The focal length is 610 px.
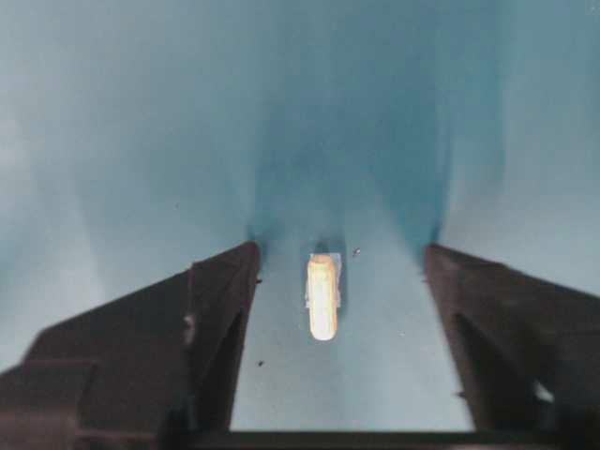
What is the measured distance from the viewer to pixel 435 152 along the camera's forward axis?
0.155 metres

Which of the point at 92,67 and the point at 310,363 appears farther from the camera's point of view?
the point at 310,363

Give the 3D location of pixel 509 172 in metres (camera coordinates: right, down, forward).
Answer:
(0.055, -0.016, 0.157)

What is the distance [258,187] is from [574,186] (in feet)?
0.270

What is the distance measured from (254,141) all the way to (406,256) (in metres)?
0.051

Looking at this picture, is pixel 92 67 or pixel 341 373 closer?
pixel 92 67

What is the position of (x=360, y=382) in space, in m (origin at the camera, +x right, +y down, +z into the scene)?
(0.019, 0.044, 0.179)

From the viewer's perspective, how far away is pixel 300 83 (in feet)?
0.490

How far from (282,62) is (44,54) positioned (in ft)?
0.188

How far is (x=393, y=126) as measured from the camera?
6.02 inches

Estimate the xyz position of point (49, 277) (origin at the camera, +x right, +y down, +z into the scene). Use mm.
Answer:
(-67, 12, 165)

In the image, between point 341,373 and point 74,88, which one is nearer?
point 74,88

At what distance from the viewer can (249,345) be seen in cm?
17.4

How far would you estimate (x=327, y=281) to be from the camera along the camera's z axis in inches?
6.26

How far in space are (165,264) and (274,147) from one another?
1.72 inches

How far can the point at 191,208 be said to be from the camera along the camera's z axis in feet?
0.523

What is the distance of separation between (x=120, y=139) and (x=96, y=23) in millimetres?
28

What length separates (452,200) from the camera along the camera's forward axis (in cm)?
16.0

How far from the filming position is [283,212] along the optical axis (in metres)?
0.160

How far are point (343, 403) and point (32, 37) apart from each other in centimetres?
12.9

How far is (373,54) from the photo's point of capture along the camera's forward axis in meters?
0.147
